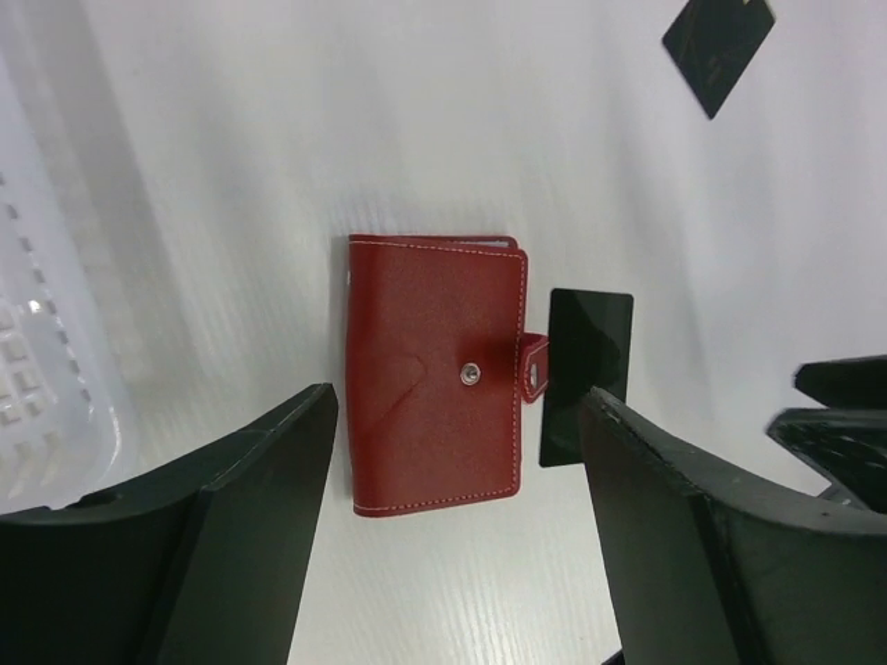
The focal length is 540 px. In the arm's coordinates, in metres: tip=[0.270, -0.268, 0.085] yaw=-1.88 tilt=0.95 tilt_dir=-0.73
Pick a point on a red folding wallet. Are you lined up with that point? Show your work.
Red folding wallet: at (441, 360)
Where the gripper would land if lowered straight down: (380, 381)
Gap right in the image: about 0.024 m
Gap up in the image: about 0.007 m
Image right, in the arm's axes = (cos(yaw), sin(yaw)) = (cos(-1.88), sin(-1.88)) = (-0.304, -0.953)
Image up, in the arm's axes = (-sin(yaw), cos(yaw)) = (0.953, -0.304)
Move = gap right * image right + gap up * image up = 0.024 * (-0.304, -0.953) + 0.007 * (0.953, -0.304) = (-0.001, -0.025) m
Target = tip + move = (0.270, -0.268) + (-0.001, -0.025) = (0.269, -0.293) m
Length of the move = sqrt((-0.001)^2 + (-0.025)^2) = 0.025 m
Lined up (within 0.02 m)? 0.025 >= 0.02, so no
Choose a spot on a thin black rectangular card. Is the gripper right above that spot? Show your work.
Thin black rectangular card: at (589, 322)
Where the gripper would land if lowered straight down: (380, 381)
Gap right in the image: about 0.113 m
Gap up in the image: about 0.020 m
Image right, in the arm's axes = (cos(yaw), sin(yaw)) = (cos(-1.88), sin(-1.88)) = (-0.304, -0.953)
Image up, in the arm's axes = (-sin(yaw), cos(yaw)) = (0.953, -0.304)
Move = gap right * image right + gap up * image up = 0.113 * (-0.304, -0.953) + 0.020 * (0.953, -0.304) = (-0.015, -0.114) m
Target = tip + move = (0.270, -0.268) + (-0.015, -0.114) = (0.255, -0.382) m
Length of the move = sqrt((-0.015)^2 + (-0.114)^2) = 0.115 m
Lined up (within 0.02 m)? 0.115 >= 0.02, so no
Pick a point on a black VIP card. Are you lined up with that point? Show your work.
Black VIP card: at (715, 35)
Where the gripper would land if lowered straight down: (380, 381)
Gap right in the image: about 0.196 m
Gap up in the image: about 0.175 m
Image right, in the arm's axes = (cos(yaw), sin(yaw)) = (cos(-1.88), sin(-1.88)) = (-0.304, -0.953)
Image up, in the arm's axes = (-sin(yaw), cos(yaw)) = (0.953, -0.304)
Move = gap right * image right + gap up * image up = 0.196 * (-0.304, -0.953) + 0.175 * (0.953, -0.304) = (0.107, -0.240) m
Target = tip + move = (0.270, -0.268) + (0.107, -0.240) = (0.377, -0.508) m
Length of the move = sqrt(0.107^2 + (-0.240)^2) = 0.263 m
Lined up (within 0.02 m)? 0.263 >= 0.02, so no
